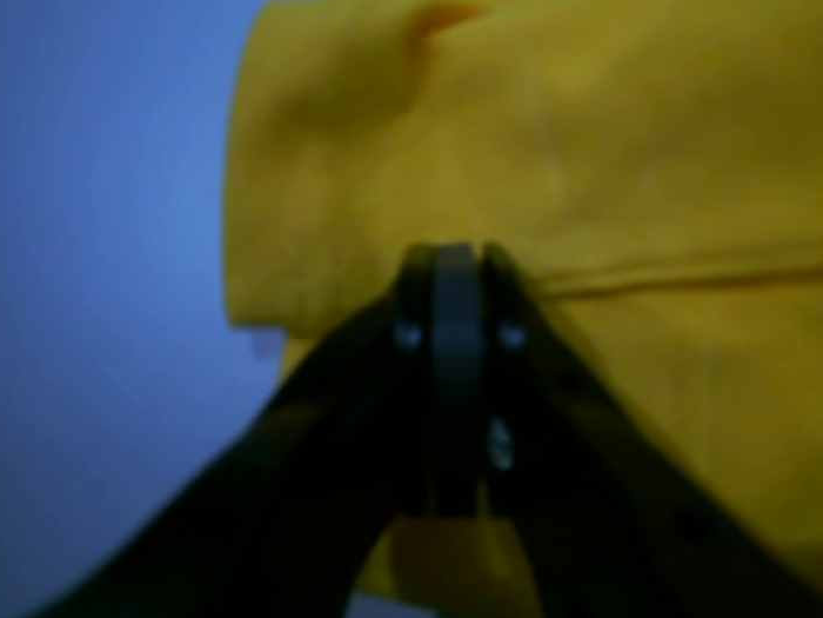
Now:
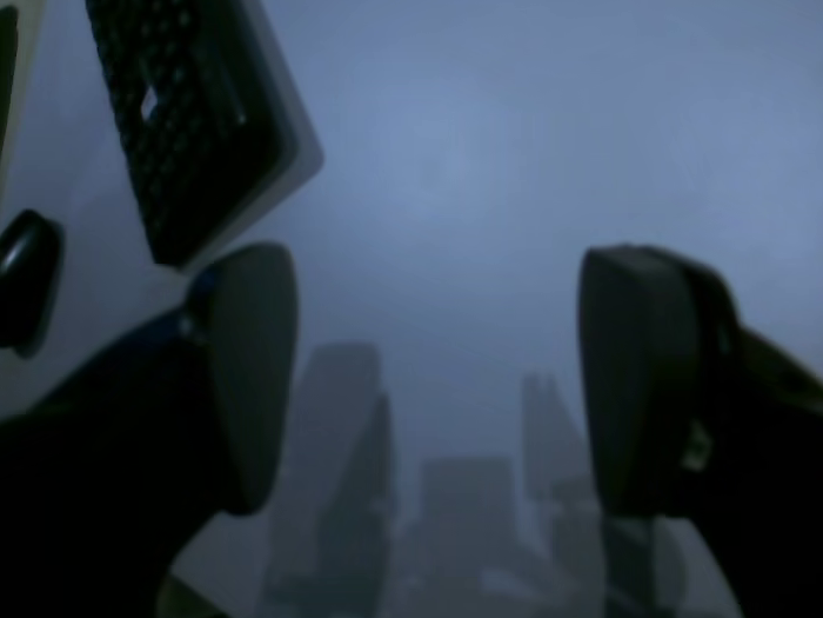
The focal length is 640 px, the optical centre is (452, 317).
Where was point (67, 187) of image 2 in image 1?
out of view
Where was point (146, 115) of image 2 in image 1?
out of view
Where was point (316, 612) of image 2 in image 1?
out of view
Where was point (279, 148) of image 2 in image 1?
out of view
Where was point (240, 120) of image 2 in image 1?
out of view
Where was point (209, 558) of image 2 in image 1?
out of view
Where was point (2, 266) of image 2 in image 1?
out of view
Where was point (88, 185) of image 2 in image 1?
out of view
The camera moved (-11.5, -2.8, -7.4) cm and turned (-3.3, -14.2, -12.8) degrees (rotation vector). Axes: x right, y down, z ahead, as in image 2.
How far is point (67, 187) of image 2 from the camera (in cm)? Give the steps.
In image 1: out of view, so can't triangulate
Depth ≈ 52.6 cm
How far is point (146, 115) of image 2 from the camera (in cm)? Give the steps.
In image 1: out of view, so can't triangulate
Depth ≈ 40.6 cm
